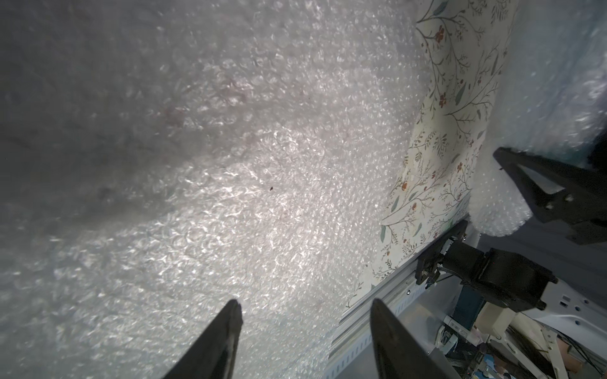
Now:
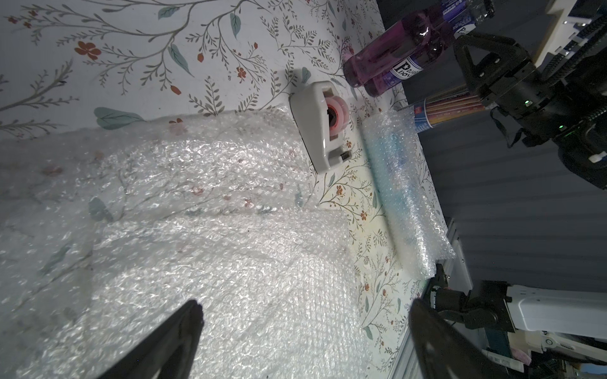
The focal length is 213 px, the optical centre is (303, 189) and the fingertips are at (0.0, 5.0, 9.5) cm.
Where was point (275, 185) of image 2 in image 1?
out of view
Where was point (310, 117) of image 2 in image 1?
out of view
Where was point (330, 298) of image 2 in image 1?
[372, 159]
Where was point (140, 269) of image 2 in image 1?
out of view
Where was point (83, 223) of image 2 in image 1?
out of view
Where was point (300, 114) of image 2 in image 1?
out of view
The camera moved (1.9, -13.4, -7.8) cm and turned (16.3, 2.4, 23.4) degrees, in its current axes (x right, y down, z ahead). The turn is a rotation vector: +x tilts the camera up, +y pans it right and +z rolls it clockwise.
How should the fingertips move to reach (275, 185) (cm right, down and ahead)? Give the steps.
Same point in image 1: out of view, so can't triangulate
Depth by eye: about 27.4 cm
Right of the camera = (x - centre x) * depth / focal length = (275 - 303) * 27.4 / 213 = -3.6 cm
Down from the camera = (y - centre y) * depth / focal length = (185 - 189) * 27.4 / 213 = -0.5 cm
From the fingertips = (right, down, depth) - fingertips = (-3.6, -0.5, 27.4) - (0.0, 5.0, 9.5) = (-3.6, -5.5, 17.9) cm
Between the fingers? no
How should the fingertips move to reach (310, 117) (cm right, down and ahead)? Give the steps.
Same point in image 1: out of view, so can't triangulate
Depth by eye: about 29.6 cm
Right of the camera: about 1.0 cm
Down from the camera: about -9.4 cm
From the fingertips = (right, down, depth) - fingertips = (1.0, -9.4, 29.6) - (0.0, 5.0, 9.5) = (1.0, -14.4, 20.1) cm
Between the fingers? no
